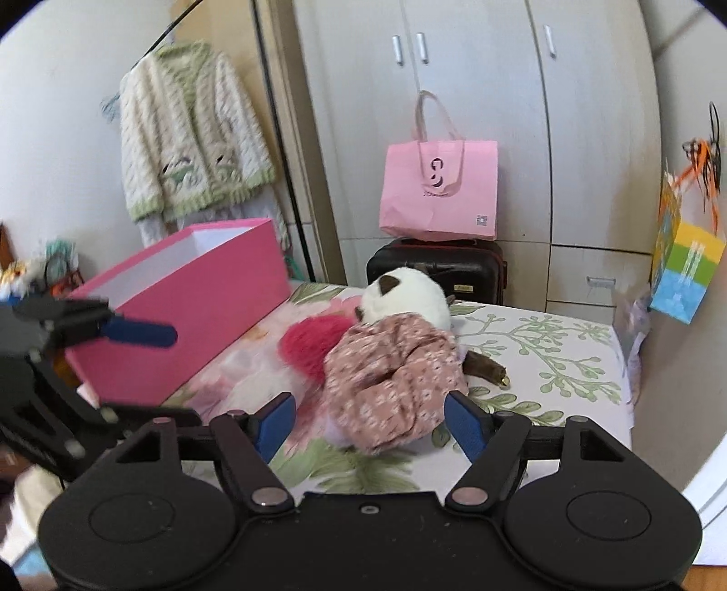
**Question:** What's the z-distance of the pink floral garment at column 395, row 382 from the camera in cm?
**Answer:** Around 19.3 cm.

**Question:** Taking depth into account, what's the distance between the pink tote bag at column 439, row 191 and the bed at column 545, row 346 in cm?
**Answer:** Around 63.2 cm.

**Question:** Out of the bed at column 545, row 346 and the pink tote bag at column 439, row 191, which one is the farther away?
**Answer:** The pink tote bag.

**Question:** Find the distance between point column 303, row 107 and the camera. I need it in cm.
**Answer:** Around 109.8 cm.

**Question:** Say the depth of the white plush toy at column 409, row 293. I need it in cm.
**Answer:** Around 27.9 cm.

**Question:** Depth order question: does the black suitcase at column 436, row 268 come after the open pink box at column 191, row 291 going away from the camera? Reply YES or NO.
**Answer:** YES.

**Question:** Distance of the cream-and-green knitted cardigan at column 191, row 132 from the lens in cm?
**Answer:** Around 89.0 cm.

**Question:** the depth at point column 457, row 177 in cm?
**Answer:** Around 78.1 cm.

